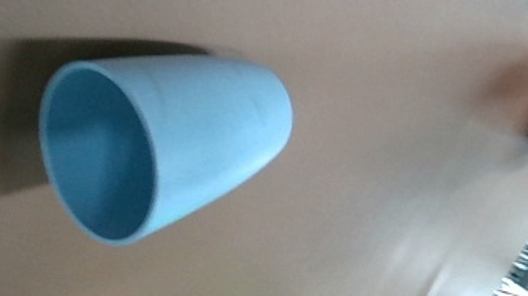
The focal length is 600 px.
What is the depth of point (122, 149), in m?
0.279
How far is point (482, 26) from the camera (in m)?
0.542
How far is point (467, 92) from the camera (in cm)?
59.8
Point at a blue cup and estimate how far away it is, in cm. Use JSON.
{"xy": [191, 149], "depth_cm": 24.0}
